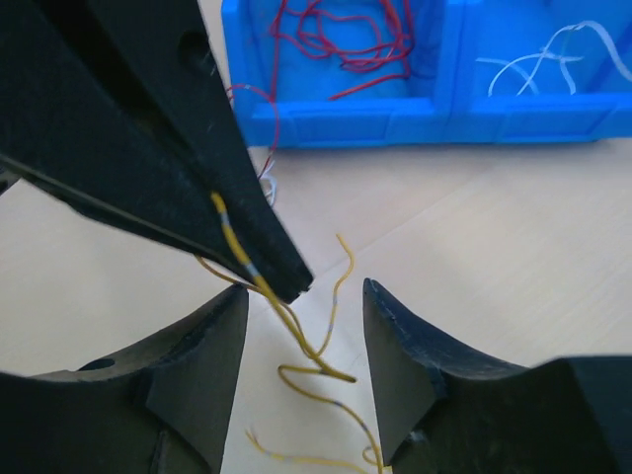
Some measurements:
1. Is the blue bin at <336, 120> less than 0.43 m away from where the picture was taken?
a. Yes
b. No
a
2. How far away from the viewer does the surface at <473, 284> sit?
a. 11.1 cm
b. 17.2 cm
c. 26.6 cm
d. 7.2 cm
c
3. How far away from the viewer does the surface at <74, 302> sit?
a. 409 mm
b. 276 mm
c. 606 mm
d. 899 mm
b
